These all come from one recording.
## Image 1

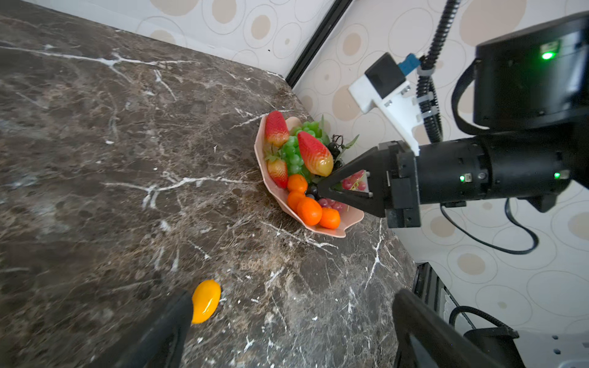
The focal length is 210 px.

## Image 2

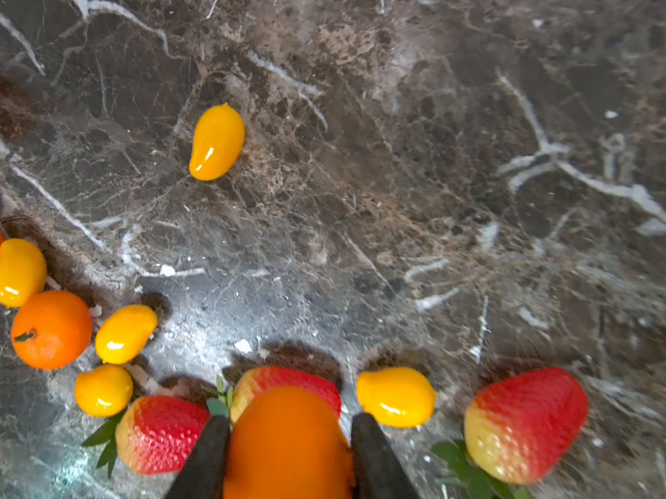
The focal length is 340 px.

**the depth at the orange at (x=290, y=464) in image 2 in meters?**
It's about 0.076 m away.

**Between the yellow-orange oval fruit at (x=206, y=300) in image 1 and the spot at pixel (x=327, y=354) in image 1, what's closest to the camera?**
The yellow-orange oval fruit at (x=206, y=300) in image 1 sits closer.

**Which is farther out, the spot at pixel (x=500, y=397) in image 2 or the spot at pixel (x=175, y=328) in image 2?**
The spot at pixel (x=175, y=328) in image 2 is further away.

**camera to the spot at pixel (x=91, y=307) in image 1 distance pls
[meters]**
It's 0.174 m away.

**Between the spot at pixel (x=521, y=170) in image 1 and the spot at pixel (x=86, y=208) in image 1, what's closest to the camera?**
The closer one is the spot at pixel (x=521, y=170) in image 1.

